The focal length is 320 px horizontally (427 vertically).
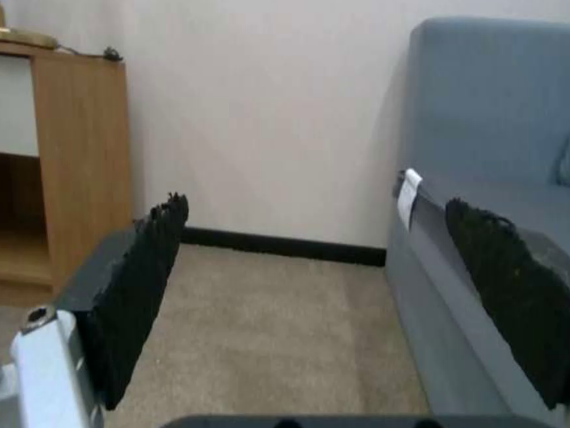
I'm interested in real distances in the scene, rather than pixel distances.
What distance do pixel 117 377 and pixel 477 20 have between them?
0.982 m

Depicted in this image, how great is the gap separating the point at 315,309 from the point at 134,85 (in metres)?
0.779

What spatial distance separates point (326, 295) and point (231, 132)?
19.20 inches

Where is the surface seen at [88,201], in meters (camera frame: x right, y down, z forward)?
(-0.501, -0.025, 0.828)

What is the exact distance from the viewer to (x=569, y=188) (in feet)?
2.404

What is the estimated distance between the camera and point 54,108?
703 millimetres

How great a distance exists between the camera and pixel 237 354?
0.700 m

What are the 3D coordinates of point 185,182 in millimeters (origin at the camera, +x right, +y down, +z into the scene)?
(-330, -80, 1081)

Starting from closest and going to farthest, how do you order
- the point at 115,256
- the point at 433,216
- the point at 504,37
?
the point at 115,256 < the point at 433,216 < the point at 504,37

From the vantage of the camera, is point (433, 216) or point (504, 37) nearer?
point (433, 216)

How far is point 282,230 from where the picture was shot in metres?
1.084

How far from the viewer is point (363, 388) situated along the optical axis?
25.60 inches

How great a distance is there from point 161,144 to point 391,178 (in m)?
0.758

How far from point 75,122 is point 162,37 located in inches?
14.48

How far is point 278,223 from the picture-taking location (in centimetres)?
108.1

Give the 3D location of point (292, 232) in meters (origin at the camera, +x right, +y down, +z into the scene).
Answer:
(0.028, 0.047, 1.083)

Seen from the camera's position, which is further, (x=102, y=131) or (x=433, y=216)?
(x=102, y=131)

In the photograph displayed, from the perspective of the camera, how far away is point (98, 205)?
86.8 centimetres

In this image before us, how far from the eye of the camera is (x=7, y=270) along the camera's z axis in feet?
2.490

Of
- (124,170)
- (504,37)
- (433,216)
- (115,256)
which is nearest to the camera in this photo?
(115,256)

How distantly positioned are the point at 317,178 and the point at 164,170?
0.507 metres

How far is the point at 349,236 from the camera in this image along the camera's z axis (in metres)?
1.071

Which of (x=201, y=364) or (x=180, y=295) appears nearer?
(x=201, y=364)
